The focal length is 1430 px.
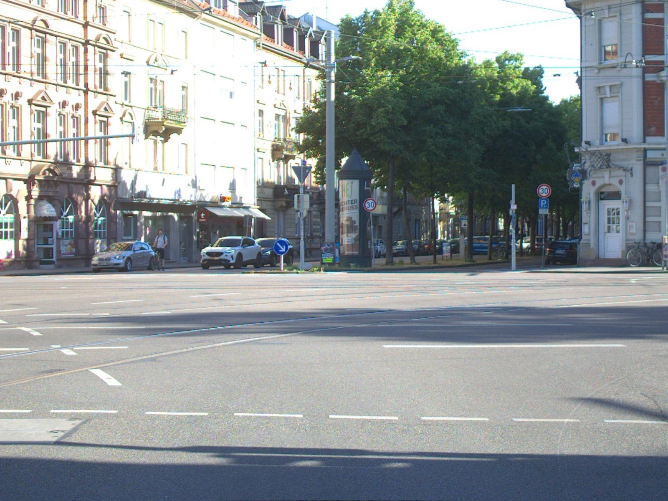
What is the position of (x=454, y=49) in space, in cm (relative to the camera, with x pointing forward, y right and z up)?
(6898, 581, 962)

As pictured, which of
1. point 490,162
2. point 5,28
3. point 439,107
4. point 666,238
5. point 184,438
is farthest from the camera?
point 490,162

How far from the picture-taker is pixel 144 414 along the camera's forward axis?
423 inches

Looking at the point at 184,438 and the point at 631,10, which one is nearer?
the point at 184,438

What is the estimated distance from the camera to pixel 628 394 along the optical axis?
1270 centimetres

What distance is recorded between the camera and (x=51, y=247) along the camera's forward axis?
2746 inches

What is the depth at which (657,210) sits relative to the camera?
57.6 meters

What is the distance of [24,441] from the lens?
30.8 feet

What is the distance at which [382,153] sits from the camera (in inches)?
2772

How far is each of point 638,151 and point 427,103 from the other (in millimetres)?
13582

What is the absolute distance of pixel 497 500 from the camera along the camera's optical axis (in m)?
7.83

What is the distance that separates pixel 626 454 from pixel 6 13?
5818 cm

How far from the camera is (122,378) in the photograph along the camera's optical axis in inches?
524

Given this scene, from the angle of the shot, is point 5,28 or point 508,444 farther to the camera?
point 5,28

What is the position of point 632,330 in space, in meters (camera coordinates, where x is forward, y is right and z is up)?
(19.77, 4.13, -1.09)

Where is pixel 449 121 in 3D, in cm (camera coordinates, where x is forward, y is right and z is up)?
(6913, 559, 619)

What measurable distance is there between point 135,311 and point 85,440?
1422 centimetres

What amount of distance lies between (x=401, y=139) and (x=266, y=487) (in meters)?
59.8

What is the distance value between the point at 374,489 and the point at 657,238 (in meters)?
51.1

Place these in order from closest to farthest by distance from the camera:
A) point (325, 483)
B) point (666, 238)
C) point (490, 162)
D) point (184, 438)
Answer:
point (325, 483)
point (184, 438)
point (666, 238)
point (490, 162)

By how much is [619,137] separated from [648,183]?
8.82 feet

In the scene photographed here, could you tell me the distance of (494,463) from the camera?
9.11 m

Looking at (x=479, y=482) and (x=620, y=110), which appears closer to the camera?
(x=479, y=482)
